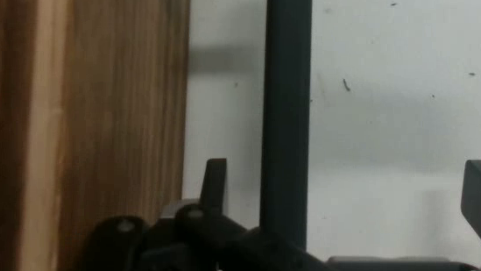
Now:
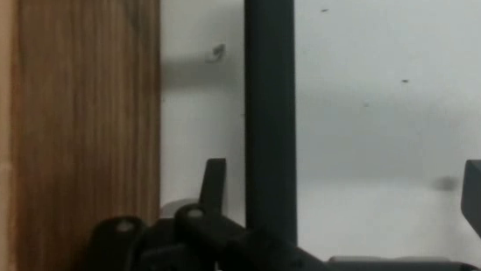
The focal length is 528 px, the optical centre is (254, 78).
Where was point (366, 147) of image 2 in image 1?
[433, 136]
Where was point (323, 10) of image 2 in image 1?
[395, 3]
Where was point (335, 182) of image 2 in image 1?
[401, 168]
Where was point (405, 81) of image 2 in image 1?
[473, 73]
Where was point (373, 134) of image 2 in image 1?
[440, 123]
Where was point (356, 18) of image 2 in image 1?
[426, 12]
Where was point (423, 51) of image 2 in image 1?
out of view
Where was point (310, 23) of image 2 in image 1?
[381, 15]
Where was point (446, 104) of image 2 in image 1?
out of view
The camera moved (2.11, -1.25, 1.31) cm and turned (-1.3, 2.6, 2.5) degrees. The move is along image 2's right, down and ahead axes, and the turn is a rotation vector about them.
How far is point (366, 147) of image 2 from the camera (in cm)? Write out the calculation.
Match in image 1: (433, 136)
Lens distortion: small
Corrected for the turn = (433, 136) rotated by (1.3, -2.6, -2.5) degrees = (408, 116)
Disparity in x = 408 - 366 = 42 px
Pixels from centre = 408 - 254 = 154 px
Depth = (focal length · move right - pixels from centre · move ahead) / disparity = (528 · 2.11 - 154 · 1.31) / 42 = (1114.08 - 201.74) / 42 = 912.34 / 42 = 21.7 cm
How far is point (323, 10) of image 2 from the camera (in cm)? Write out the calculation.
Match in image 1: (395, 3)
Lens distortion: small
Corrected for the turn = (395, 3) rotated by (1.3, -2.6, -2.5) degrees = (366, -14)
Disparity in x = 366 - 323 = 43 px
Pixels from centre = 366 - 254 = 112 px
Depth = (focal length · move right - pixels from centre · move ahead) / disparity = (528 · 2.11 - 112 · 1.31) / 43 = (1114.08 - 146.72) / 43 = 967.36 / 43 = 22.5 cm
